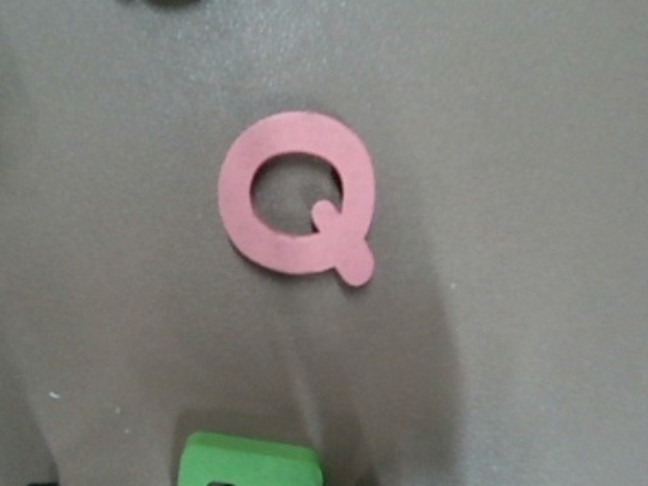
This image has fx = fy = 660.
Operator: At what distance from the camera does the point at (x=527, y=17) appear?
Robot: Estimated at 14.4cm.
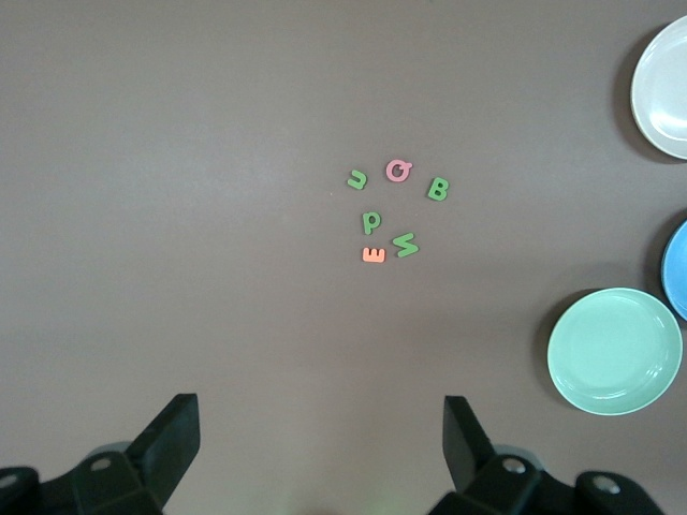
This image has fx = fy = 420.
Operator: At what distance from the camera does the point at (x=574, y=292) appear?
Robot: Estimated at 63.3cm.
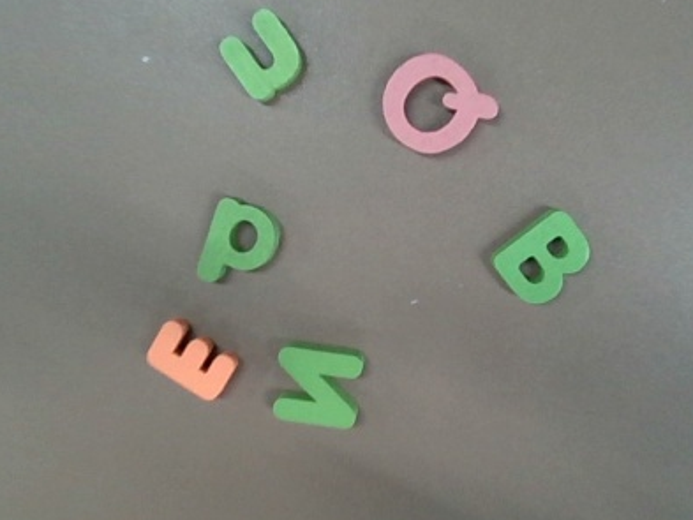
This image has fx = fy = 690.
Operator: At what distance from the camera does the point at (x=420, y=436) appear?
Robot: Estimated at 26.3cm.
